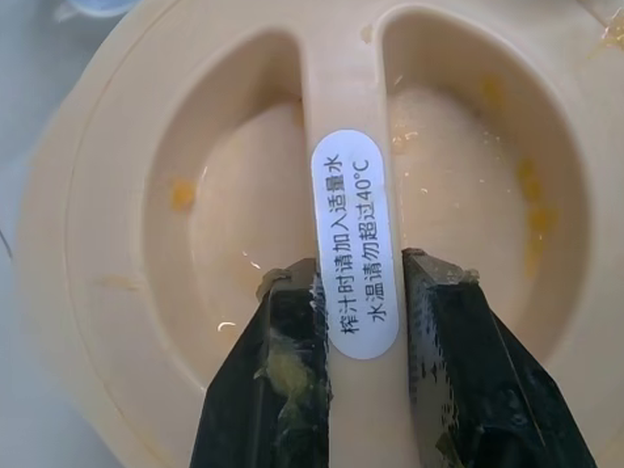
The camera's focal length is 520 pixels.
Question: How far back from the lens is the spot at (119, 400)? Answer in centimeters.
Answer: 10.9 centimeters

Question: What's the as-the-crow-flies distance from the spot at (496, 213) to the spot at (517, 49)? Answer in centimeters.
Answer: 3.6 centimeters

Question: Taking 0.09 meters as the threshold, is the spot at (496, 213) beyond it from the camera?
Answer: yes

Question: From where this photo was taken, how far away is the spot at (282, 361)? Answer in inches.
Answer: 2.8 inches

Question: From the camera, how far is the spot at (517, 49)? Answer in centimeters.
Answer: 10.9 centimeters

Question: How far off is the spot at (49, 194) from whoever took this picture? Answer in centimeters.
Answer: 11.5 centimeters

